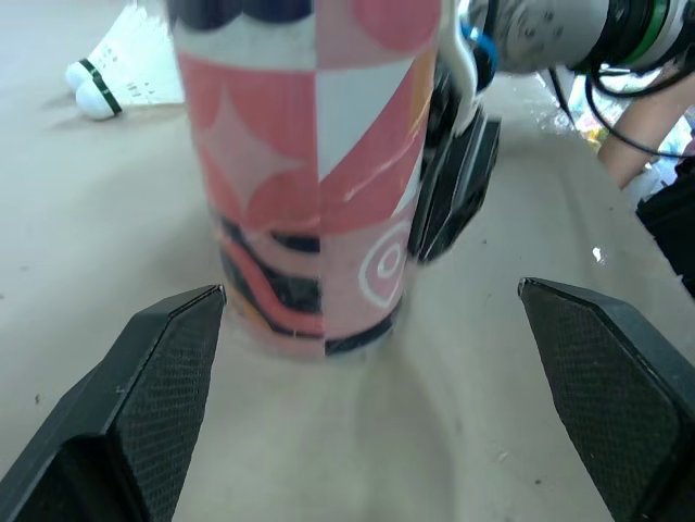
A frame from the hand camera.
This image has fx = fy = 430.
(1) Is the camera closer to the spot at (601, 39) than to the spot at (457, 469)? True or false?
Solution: False.
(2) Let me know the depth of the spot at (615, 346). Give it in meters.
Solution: 0.07
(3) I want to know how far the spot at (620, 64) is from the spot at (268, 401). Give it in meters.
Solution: 0.31
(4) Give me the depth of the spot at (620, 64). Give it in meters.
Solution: 0.28
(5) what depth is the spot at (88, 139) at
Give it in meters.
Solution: 0.26
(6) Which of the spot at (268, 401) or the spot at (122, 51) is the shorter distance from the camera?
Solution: spot at (268, 401)
